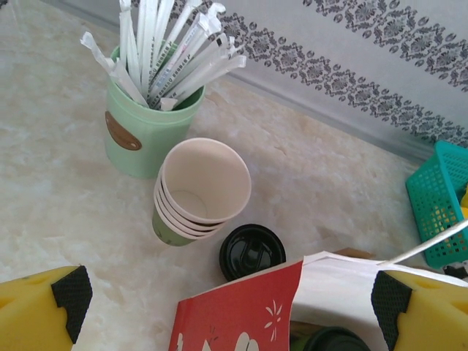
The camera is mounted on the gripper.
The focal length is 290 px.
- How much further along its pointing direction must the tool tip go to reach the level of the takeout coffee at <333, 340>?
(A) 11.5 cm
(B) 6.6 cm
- A
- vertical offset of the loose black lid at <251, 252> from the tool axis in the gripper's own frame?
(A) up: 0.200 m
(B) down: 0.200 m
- B
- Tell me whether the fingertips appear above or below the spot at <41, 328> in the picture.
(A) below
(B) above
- B
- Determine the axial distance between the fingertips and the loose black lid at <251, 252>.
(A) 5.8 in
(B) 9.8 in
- B
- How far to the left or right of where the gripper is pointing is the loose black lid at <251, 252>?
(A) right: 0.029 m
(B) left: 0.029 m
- A
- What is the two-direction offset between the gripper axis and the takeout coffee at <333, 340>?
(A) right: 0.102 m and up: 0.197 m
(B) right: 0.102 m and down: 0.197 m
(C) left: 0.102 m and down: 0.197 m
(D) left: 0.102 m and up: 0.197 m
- B
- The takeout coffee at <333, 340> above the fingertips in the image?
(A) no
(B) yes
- A
